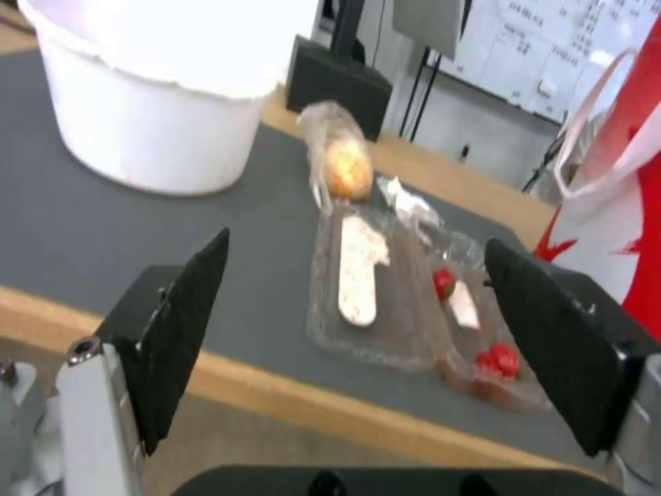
depth of the surface at (405, 275)
Use millimetres.
352 mm
depth of the tray at (385, 302)
Use millimetres.
315 mm
depth of the surface at (441, 458)
Use millimetres.
248 mm
depth of the surface at (471, 348)
Use millimetres.
315 mm
depth of the surface at (58, 269)
Use millimetres.
217 mm
